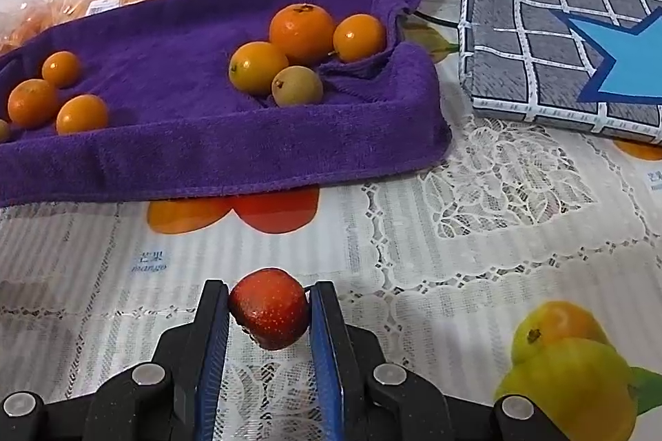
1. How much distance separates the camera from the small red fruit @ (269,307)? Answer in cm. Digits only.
11.0
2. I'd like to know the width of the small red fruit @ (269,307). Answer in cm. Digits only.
2.3
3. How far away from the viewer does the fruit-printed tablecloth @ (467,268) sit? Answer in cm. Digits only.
14.5
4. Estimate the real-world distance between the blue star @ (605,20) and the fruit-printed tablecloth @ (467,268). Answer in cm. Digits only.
22.9
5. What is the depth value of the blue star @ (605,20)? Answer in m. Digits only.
0.211
